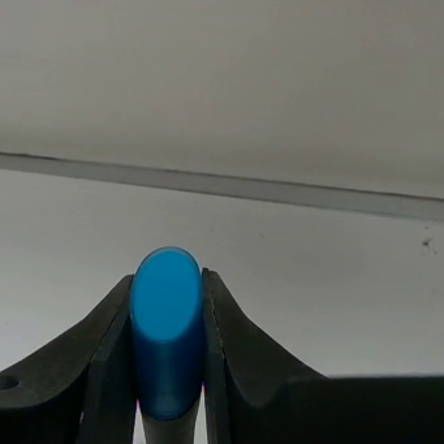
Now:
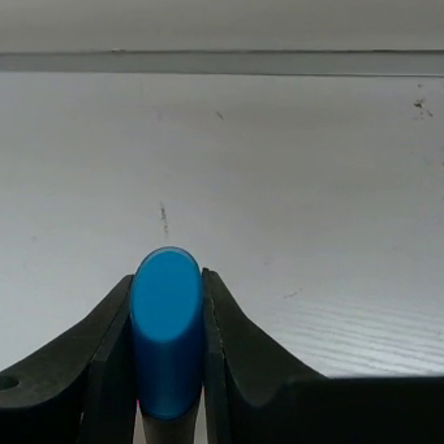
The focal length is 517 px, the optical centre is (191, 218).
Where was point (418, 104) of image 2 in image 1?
[425, 243]
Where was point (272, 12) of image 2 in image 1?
[308, 156]
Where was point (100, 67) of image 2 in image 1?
[156, 181]
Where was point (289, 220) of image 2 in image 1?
[318, 330]
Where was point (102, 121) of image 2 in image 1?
[157, 229]
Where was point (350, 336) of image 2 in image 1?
hidden
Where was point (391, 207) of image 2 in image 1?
[403, 326]
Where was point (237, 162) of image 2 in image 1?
[274, 276]
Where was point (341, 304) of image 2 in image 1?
hidden
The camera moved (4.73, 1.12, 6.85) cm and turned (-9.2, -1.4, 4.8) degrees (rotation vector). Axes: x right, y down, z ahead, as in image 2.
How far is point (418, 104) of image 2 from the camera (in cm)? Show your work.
In image 1: (425, 243)
Lens distortion: small
Without the rotation = (425, 243) rotated by (9.2, 1.4, -4.8) degrees = (440, 139)
Parallax in y = 139 - 104 = 35 px
Pixels from centre = 139 - 218 = -79 px
Depth = (focal length * move down - pixels from centre * move ahead) / parallax = (517 * 1.12 - (-79) * 6.85) / 35 = (579.04 - (-541.15)) / 35 = 1120.19 / 35 = 32.0 cm
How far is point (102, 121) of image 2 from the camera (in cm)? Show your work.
In image 1: (157, 229)
Lens distortion: small
Without the rotation = (157, 229) rotated by (9.2, 1.4, -4.8) degrees = (167, 148)
Parallax in x = 167 - 102 = 65 px
Pixels from centre = 167 - 191 = -24 px
Depth = (focal length * move right - pixels from centre * move ahead) / parallax = (517 * 4.73 - (-24) * 6.85) / 65 = (2445.41 - (-164.4)) / 65 = 2609.81 / 65 = 40.2 cm
